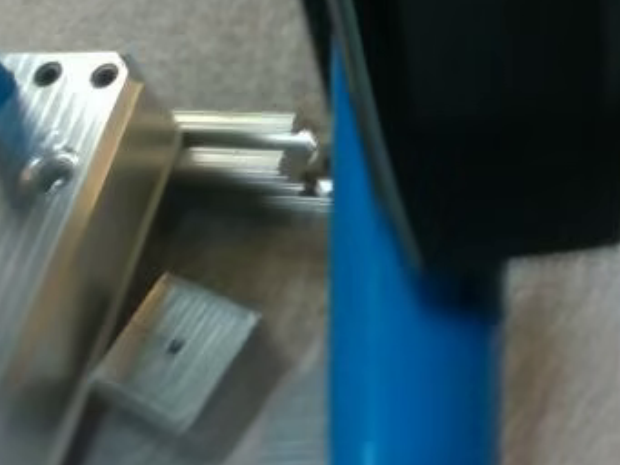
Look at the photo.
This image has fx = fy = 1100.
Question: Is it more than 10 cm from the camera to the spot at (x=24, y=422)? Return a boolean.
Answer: True

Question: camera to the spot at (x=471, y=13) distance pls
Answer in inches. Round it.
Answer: Close to 3 in.

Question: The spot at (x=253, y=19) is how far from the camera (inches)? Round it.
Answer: Looks like 17 in.

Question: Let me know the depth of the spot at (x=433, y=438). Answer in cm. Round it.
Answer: About 11 cm from the camera.

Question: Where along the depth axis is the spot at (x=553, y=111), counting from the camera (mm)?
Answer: 93 mm, roughly.

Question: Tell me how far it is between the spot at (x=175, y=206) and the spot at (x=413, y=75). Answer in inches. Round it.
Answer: Roughly 12 in.

